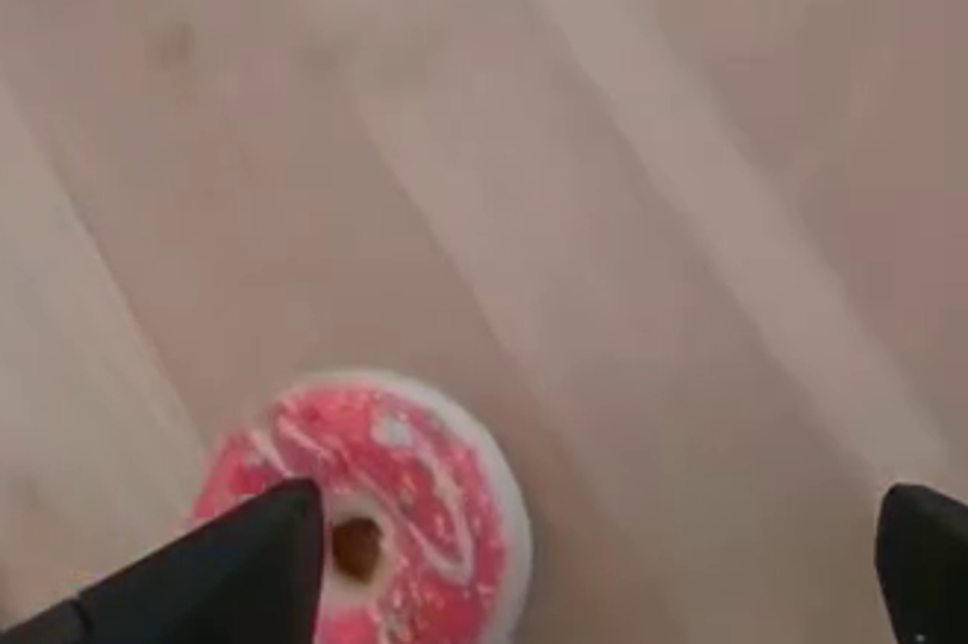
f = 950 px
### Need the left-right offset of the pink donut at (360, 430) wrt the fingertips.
left by 3.3 centimetres

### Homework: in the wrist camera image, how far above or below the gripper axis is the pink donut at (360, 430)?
up by 0.3 centimetres

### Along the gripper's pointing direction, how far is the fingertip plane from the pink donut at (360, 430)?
roughly 2.8 centimetres

